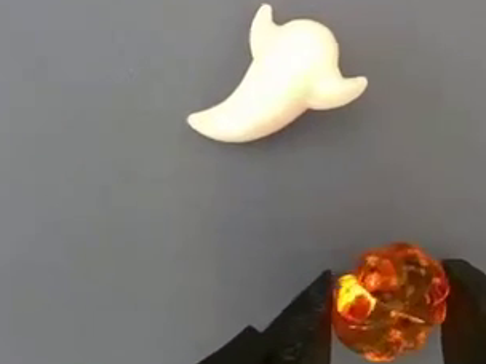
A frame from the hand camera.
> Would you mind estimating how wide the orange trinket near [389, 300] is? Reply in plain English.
The width across the orange trinket near [389, 300] works out to 23 millimeters.
